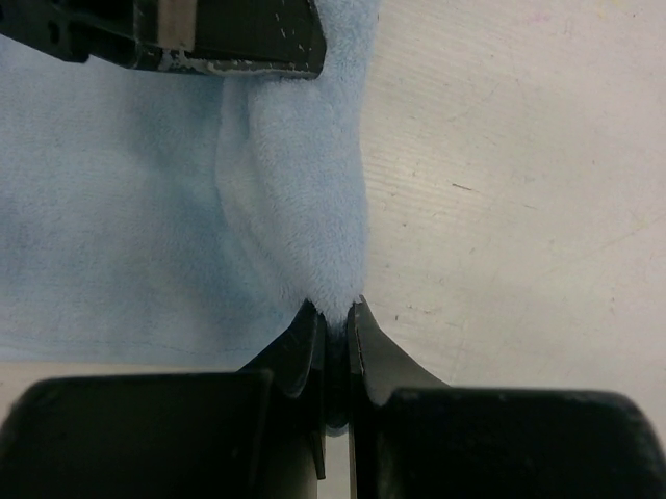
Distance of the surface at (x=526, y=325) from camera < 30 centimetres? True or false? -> True.
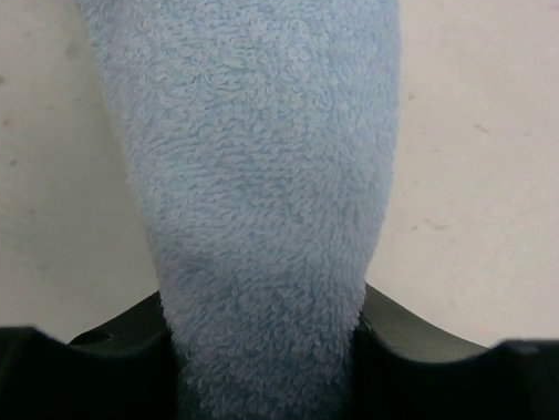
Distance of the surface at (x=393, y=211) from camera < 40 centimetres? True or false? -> True.
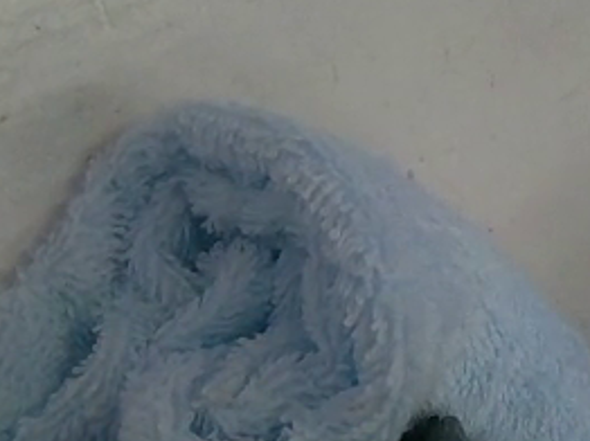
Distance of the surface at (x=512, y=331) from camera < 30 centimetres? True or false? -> True.
